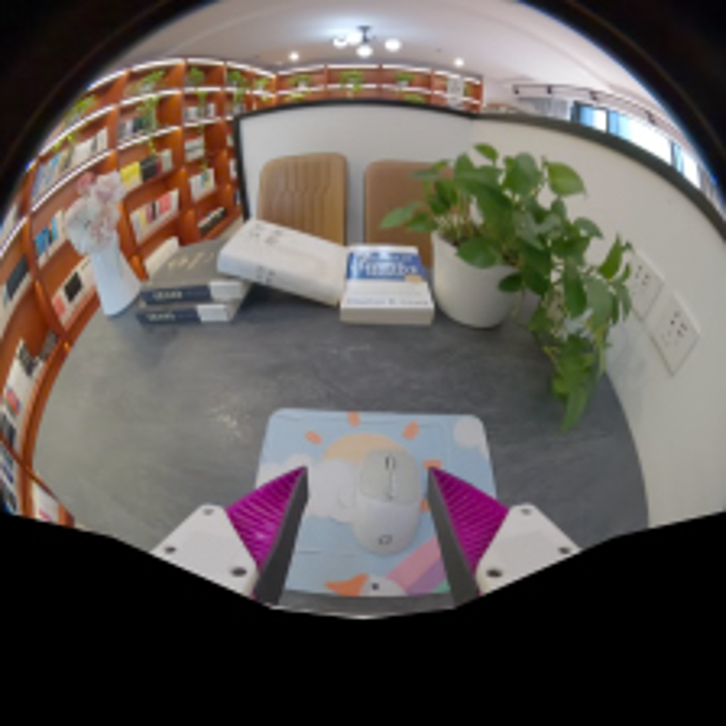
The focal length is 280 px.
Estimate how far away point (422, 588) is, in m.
0.195
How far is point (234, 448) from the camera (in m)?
0.290
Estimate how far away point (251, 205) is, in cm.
124.0
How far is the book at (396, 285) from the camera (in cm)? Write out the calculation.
Actual size: about 12.8 cm
Edge pixels: (348, 285), (426, 285)
Size in the image = 426 - 348 = 78 px
Depth = focal length * actual size / size in the image = 280 * 12.8 / 78 = 45.9 cm
